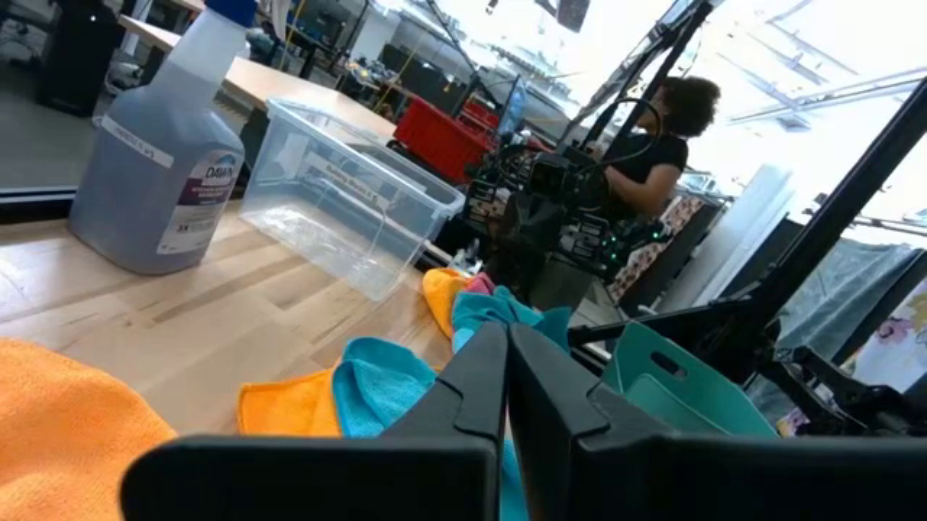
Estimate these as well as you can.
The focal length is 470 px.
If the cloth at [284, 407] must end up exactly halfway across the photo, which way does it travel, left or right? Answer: Right
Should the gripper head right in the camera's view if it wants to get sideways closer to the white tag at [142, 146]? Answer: No
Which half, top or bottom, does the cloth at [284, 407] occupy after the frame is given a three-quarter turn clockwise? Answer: Bottom
